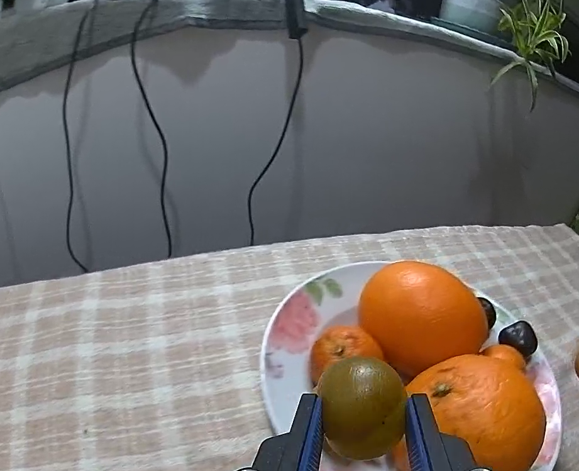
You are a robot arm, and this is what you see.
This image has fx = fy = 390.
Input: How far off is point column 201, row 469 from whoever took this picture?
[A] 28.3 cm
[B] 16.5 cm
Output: B
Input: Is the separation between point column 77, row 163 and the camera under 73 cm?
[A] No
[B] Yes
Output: B
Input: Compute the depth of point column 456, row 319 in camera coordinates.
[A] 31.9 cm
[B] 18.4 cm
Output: B
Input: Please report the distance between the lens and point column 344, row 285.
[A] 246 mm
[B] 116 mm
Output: A
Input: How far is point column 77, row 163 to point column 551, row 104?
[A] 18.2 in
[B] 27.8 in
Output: B
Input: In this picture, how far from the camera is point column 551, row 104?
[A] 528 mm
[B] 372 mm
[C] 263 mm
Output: A
